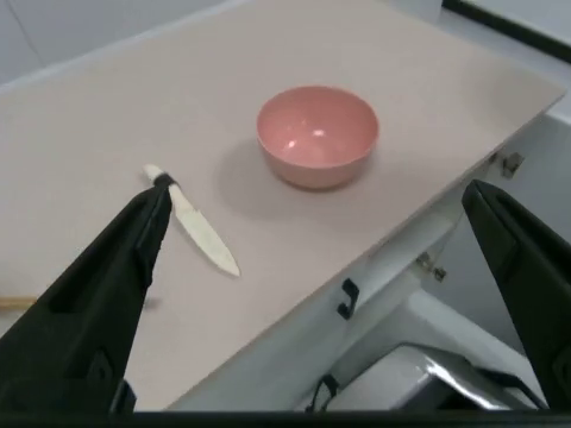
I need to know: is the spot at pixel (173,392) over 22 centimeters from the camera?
yes

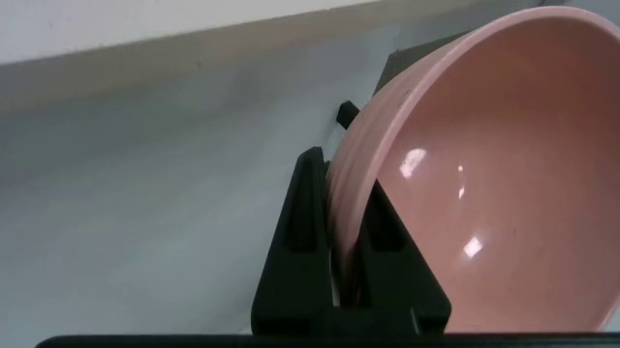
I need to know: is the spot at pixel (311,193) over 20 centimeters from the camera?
no

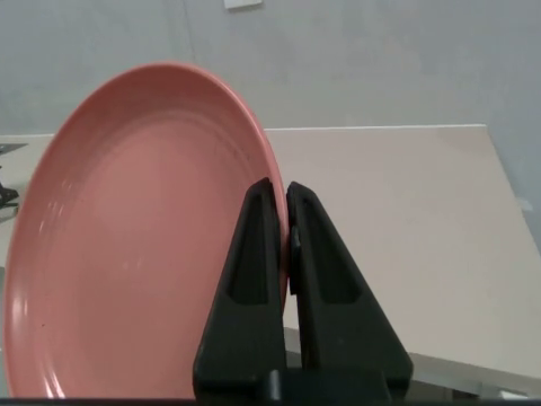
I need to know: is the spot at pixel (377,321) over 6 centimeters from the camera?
yes

